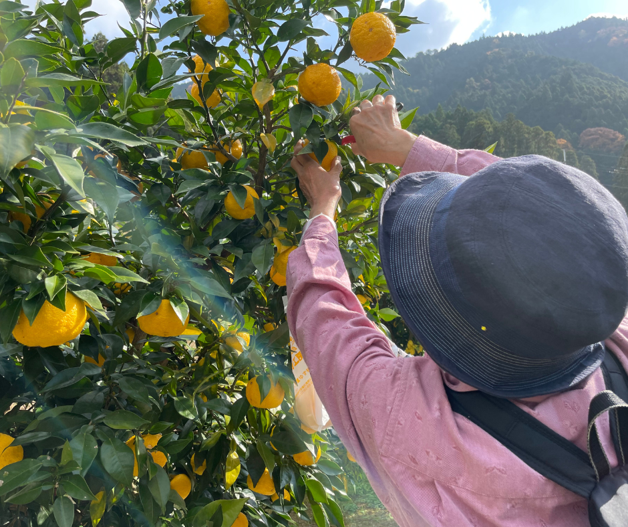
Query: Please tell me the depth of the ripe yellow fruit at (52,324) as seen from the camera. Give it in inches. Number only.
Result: 31
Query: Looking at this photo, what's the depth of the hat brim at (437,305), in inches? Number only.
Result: 29
